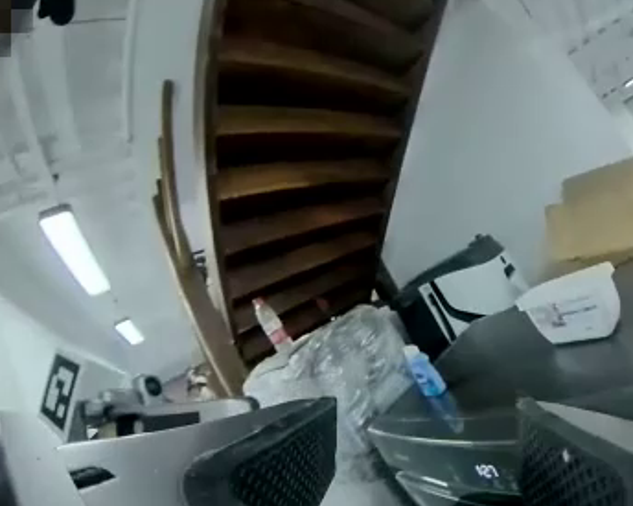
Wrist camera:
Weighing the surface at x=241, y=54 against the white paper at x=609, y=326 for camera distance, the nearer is the white paper at x=609, y=326.
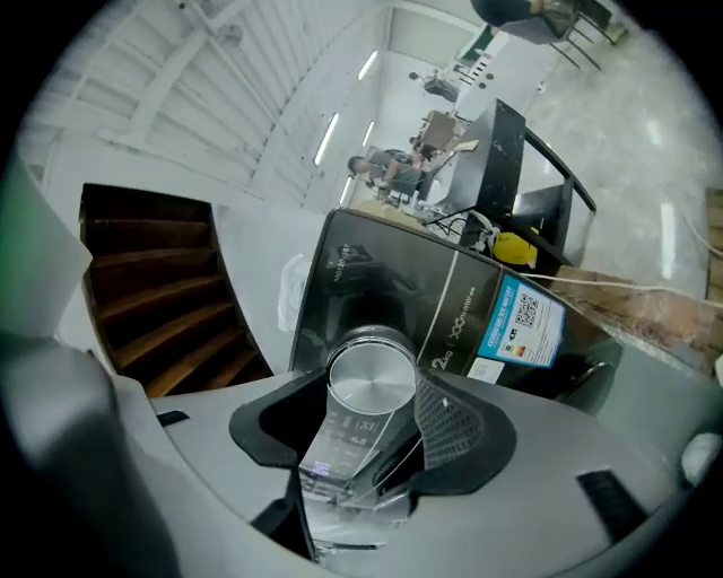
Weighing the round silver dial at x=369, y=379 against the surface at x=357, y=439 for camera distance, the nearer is the round silver dial at x=369, y=379.
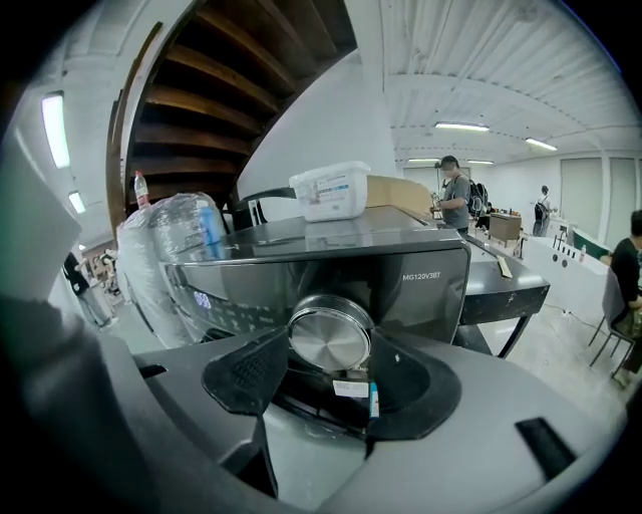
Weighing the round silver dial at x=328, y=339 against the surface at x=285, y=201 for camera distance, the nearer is the round silver dial at x=328, y=339.
